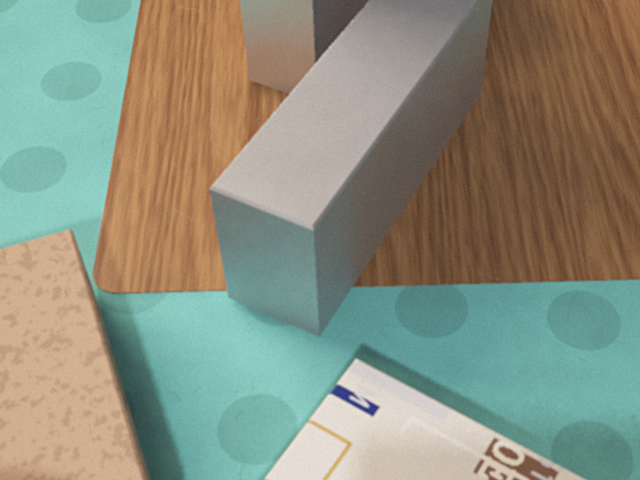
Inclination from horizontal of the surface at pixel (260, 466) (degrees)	0
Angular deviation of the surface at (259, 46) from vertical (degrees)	0
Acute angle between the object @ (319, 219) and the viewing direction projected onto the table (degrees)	31
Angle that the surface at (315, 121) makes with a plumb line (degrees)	90
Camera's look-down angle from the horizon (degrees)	49
